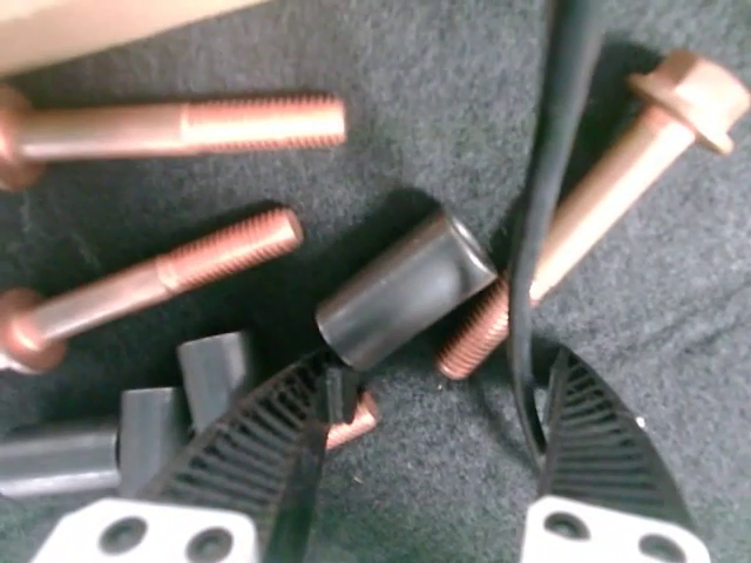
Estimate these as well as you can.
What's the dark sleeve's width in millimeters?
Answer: 19 mm
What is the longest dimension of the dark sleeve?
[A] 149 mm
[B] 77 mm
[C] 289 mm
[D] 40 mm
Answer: D
